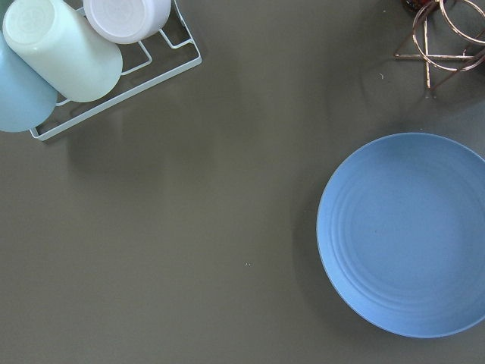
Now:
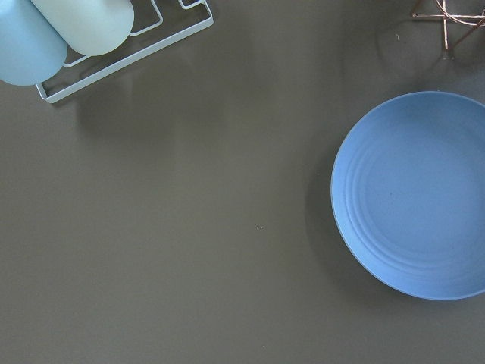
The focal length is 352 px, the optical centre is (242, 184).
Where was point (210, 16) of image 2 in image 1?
[198, 55]
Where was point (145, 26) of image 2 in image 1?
[135, 65]
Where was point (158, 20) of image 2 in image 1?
[148, 59]
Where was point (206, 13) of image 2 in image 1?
[194, 52]
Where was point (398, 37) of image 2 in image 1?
[382, 76]
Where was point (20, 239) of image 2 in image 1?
[11, 275]
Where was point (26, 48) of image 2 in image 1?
[16, 99]
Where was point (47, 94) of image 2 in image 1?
[38, 132]
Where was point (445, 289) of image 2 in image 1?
[427, 326]
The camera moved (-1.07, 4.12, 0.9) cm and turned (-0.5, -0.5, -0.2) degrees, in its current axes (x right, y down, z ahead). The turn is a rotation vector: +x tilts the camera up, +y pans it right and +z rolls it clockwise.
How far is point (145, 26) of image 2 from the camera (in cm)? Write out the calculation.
Same point in image 1: (135, 65)
Lens distortion: small
Without the rotation = (135, 65) rotated by (0.5, 0.5, 0.2) degrees = (138, 62)
Disparity in y = 62 - 26 = 36 px
Pixels from centre = 62 - 184 = -122 px
Depth = (focal length * move down - pixels from centre * move ahead) / disparity = (352 * 4.12 - (-122) * 0.9) / 36 = (1450.24 - (-109.8)) / 36 = 1560.04 / 36 = 43.3 cm
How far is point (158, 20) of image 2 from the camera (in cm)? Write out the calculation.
Same point in image 1: (148, 59)
Lens distortion: small
Without the rotation = (148, 59) rotated by (0.5, 0.5, 0.2) degrees = (151, 55)
Disparity in y = 55 - 20 = 35 px
Pixels from centre = 55 - 184 = -129 px
Depth = (focal length * move down - pixels from centre * move ahead) / disparity = (352 * 4.12 - (-129) * 0.9) / 35 = (1450.24 - (-116.1)) / 35 = 1566.34 / 35 = 44.8 cm
